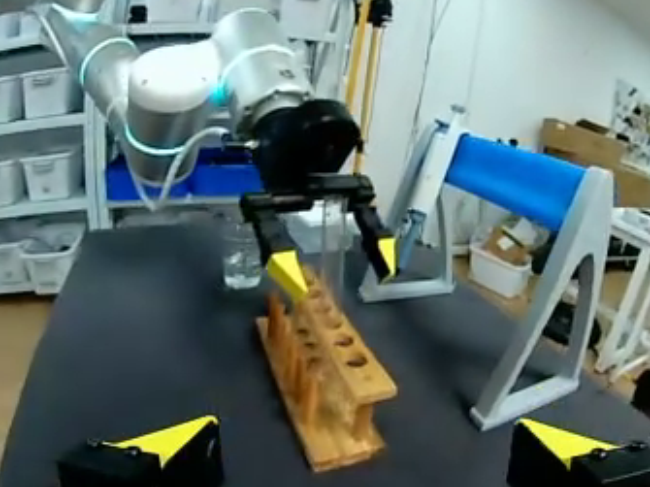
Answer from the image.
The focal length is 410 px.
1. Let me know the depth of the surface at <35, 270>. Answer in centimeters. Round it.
165 cm.
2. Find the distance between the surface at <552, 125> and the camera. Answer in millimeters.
2937 mm.
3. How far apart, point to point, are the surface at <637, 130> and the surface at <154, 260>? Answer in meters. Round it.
4.97 m.
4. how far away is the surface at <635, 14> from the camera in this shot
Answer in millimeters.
2800 mm.
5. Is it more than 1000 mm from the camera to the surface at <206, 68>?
Nope.
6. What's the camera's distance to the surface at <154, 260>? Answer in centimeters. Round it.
69 cm.
